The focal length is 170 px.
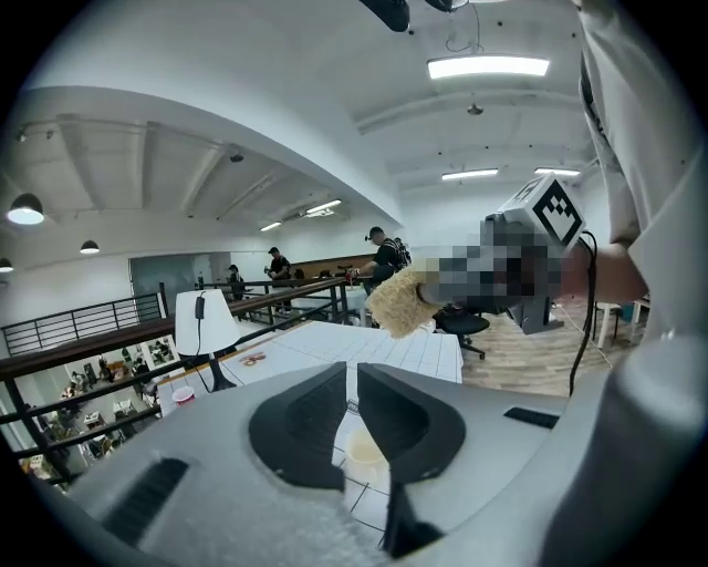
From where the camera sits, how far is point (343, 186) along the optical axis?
78.93 inches

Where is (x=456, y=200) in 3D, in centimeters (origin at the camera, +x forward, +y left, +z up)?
(390.1, -276.3, 221.4)

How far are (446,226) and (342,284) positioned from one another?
3810mm

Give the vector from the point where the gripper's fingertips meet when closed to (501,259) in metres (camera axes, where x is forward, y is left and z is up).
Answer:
(0.012, -0.125, 0.074)

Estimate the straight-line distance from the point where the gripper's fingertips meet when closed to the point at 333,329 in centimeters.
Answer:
98.2

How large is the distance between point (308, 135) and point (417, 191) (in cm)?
389.8

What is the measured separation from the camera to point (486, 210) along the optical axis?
3.62 meters

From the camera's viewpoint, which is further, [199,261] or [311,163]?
[199,261]

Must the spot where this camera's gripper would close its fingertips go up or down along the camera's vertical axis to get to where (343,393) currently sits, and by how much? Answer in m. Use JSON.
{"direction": "down", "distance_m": 0.022}

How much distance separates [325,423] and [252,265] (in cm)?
662.4

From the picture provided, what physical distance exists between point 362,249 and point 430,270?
201.52 inches

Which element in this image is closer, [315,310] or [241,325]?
[315,310]

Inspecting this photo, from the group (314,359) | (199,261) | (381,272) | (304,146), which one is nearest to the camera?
(314,359)

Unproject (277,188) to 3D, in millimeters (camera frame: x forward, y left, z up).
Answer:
(3865, 2055, 2469)

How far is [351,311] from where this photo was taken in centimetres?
218.1

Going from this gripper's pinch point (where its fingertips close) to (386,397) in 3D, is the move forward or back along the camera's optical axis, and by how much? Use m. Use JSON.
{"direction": "back", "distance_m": 0.030}

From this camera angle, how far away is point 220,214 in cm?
443.1

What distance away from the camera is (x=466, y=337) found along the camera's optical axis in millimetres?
2054

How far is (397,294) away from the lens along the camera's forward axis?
0.575ft

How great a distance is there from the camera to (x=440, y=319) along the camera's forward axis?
1.83 m

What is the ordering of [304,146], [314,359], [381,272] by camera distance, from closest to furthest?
[314,359], [304,146], [381,272]

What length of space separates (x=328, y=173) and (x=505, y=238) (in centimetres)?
192.5

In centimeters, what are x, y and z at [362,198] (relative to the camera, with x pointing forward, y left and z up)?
(250.3, -11.8, 132.8)

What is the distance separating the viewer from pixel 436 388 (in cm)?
6.2

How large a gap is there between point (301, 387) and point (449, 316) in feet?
7.24

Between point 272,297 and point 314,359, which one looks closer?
point 314,359

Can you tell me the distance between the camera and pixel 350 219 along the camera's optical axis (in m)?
5.15
